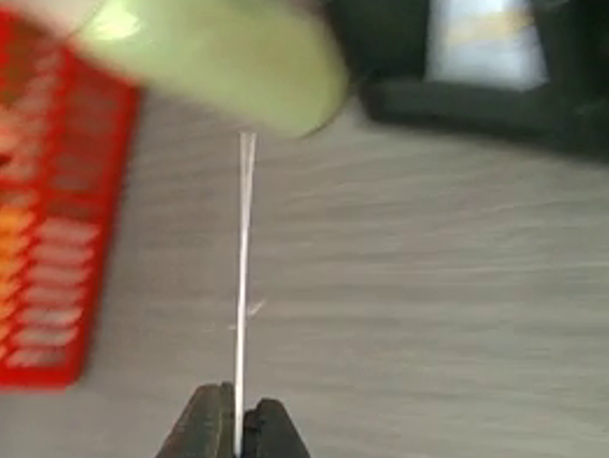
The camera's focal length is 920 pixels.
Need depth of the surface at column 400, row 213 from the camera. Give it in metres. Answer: ~0.439 m.
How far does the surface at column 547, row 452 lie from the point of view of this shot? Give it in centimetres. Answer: ~35.0 cm.
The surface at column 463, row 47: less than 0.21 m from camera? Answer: No.
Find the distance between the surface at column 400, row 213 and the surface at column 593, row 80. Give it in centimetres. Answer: ~14.1 cm.
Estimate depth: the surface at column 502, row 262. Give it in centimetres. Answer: ~38.8 cm.
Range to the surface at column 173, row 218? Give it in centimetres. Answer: ~58.7 cm.
